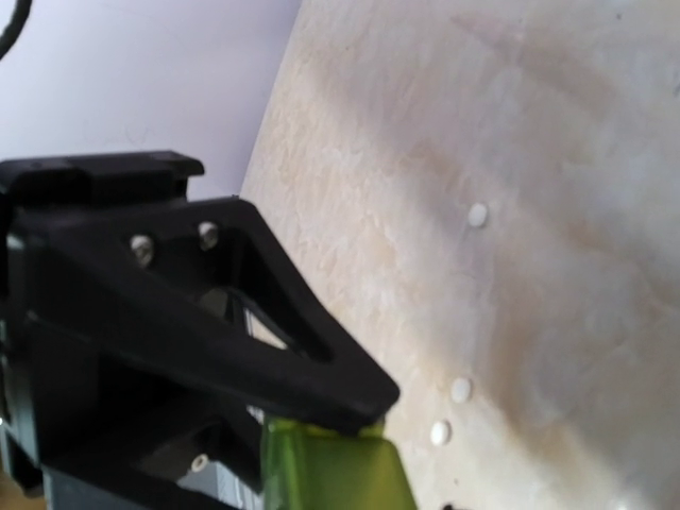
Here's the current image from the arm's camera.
Q: What's the spatial distance between the surface at (37, 89) and the surface at (581, 22), in centimetres?
A: 65.4
Q: What's the spatial distance between the surface at (41, 319) and the surface at (537, 189), in centimetres?
A: 14.4
Q: What's the spatial distance between the surface at (452, 119) and the surface at (85, 152), in centimetres?
A: 59.8
Q: Okay, the surface at (537, 189) versus the surface at (193, 78): which one's closer to the camera?
A: surface at (537, 189)
Q: From the camera, how far is the surface at (452, 119), in centimetres?
A: 22.4
Q: Do you think the surface at (85, 152) or the surface at (581, 22) is closer to the camera?
A: surface at (581, 22)
Q: Estimate the camera's range to the surface at (37, 89). [centimetres]
A: 61.1
